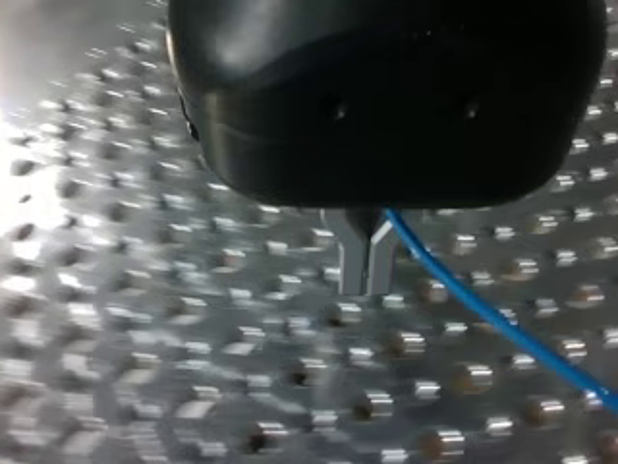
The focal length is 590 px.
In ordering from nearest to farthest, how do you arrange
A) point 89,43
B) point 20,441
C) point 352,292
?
point 20,441 < point 352,292 < point 89,43

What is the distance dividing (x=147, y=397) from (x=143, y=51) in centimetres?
14.9

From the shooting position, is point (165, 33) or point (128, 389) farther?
point (165, 33)

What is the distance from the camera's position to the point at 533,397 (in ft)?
0.504

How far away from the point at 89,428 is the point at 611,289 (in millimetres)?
152

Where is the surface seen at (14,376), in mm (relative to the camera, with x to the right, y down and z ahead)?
(-78, 38, 158)

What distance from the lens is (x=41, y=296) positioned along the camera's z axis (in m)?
0.173

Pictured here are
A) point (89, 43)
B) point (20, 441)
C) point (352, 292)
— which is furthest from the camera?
point (89, 43)

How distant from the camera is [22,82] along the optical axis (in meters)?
0.231

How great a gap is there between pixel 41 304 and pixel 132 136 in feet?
0.232

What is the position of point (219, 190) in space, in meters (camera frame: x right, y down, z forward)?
(-0.030, -0.014, 0.198)

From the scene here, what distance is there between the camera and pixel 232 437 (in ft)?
0.483

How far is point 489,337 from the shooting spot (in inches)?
6.46

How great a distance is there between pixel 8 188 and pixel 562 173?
187 mm

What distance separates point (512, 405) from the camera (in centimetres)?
15.2

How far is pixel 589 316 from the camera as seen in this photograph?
0.553ft

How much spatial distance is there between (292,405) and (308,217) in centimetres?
6.3

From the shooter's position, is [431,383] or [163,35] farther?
[163,35]

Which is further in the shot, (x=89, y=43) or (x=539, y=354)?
(x=89, y=43)

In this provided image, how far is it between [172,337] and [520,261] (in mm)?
107

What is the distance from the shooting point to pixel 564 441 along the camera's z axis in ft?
0.480

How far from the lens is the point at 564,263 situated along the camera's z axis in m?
0.179

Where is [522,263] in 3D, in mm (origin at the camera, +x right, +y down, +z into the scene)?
(66, 10, 179)
